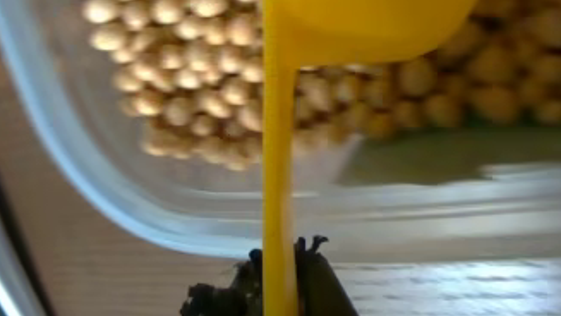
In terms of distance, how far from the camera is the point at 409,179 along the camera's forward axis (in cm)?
10.1

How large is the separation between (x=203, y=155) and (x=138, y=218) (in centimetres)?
2.0

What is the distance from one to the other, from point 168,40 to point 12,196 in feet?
0.597

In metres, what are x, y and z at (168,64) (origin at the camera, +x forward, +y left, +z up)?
(0.126, 0.026, 0.022)

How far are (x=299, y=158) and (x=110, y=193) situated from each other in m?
0.042

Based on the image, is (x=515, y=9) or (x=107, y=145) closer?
(x=515, y=9)

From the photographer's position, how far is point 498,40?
9.9 cm

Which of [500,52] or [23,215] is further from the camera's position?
[23,215]

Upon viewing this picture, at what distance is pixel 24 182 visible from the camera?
26.0 centimetres

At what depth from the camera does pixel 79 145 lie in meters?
0.123

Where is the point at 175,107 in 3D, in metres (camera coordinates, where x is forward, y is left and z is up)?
(0.127, 0.024, 0.012)

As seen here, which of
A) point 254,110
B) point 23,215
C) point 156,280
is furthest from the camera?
point 23,215

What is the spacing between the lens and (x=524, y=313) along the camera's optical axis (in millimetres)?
173

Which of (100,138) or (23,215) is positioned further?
(23,215)

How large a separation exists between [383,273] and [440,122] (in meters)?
0.096

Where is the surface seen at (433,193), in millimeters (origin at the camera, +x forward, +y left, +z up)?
(97, -26, -6)

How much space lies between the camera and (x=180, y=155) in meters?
0.127

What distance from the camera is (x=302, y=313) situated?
0.254 ft

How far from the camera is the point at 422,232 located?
0.097 meters

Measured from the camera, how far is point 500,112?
0.324ft

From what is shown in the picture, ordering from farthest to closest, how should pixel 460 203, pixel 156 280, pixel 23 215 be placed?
pixel 23 215 > pixel 156 280 > pixel 460 203

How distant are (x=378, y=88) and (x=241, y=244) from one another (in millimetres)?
41
